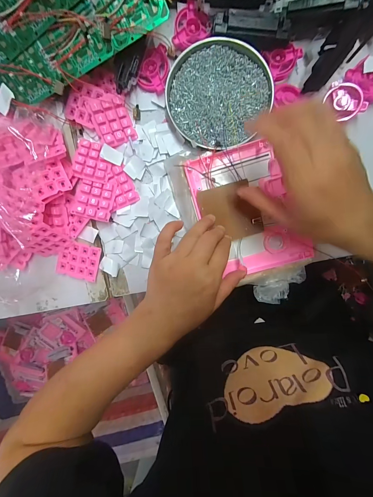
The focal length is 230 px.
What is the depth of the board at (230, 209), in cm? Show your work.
Edge pixels: (196, 199), (248, 184)
True size ≈ 7.0 cm
Apparent size = √((248 - 196)² + (199 - 184)²) = 54 px
Distance = focal length · true size / apparent size = 230 · 7.0 / 54 = 29.8 cm
